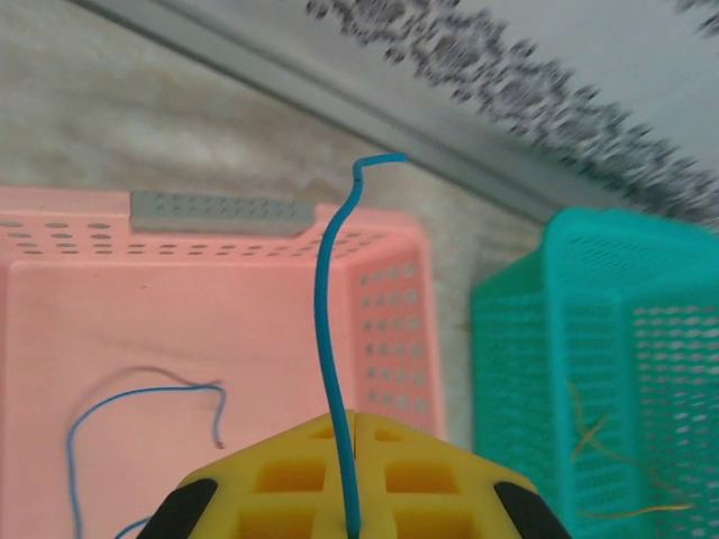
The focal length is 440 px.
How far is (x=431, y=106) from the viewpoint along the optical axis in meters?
0.343

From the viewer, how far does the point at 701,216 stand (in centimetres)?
41.3

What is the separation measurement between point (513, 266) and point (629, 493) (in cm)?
27.9

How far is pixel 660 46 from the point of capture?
0.251m

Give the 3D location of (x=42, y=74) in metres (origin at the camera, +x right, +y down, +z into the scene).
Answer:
(-0.170, -0.109, 0.240)

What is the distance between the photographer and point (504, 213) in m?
0.388

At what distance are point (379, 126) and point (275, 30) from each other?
101 millimetres

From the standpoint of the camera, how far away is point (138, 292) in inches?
9.57

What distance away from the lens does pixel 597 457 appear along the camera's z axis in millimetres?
395

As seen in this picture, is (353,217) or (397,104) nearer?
(353,217)

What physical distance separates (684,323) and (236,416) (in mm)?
392

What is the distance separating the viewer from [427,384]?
23.3cm

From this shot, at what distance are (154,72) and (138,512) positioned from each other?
0.828ft

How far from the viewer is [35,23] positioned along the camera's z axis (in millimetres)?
242

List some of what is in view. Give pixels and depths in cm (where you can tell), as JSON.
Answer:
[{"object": "pink basket", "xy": [388, 337], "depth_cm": 26.2}, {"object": "blue cable", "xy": [322, 303]}]

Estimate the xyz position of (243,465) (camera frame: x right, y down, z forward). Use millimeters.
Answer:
(-17, 30, 69)

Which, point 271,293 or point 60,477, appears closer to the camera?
point 60,477

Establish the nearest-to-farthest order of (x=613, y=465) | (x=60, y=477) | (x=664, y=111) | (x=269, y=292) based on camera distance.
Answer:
1. (x=60, y=477)
2. (x=269, y=292)
3. (x=664, y=111)
4. (x=613, y=465)
